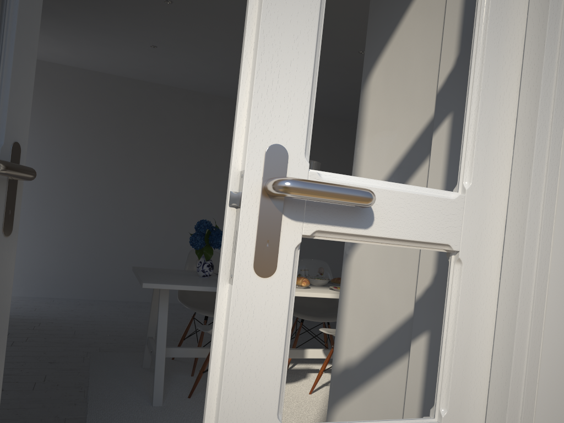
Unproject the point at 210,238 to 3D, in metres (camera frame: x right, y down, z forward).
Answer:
(-0.43, 0.05, 2.93)

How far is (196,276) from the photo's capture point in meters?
3.02

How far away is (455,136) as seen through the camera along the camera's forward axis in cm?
124

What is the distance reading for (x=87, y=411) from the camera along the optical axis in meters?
2.42

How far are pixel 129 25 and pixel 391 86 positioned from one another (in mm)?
3183

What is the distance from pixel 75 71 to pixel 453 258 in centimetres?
549

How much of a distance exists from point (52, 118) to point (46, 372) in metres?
3.35

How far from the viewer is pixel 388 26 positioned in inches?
66.2

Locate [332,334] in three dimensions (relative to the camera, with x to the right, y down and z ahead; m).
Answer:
(0.29, 0.59, 2.78)

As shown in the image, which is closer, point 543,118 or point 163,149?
point 543,118

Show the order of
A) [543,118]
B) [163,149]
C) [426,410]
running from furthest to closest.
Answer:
[163,149] > [426,410] > [543,118]

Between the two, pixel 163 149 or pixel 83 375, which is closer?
pixel 83 375

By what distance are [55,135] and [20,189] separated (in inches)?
185

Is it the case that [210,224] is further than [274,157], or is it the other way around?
[210,224]

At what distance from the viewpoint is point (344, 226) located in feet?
2.77

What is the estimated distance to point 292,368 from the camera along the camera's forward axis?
3.58 m

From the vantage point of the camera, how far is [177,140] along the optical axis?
583 centimetres

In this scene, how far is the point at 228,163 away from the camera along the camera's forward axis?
239 inches

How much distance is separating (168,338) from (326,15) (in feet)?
9.30

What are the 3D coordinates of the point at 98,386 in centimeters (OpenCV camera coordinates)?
(-105, 89, 279)

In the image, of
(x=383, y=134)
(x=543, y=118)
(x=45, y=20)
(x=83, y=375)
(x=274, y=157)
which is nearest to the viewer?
(x=274, y=157)

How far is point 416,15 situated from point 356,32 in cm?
237

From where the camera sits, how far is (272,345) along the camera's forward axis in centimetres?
81
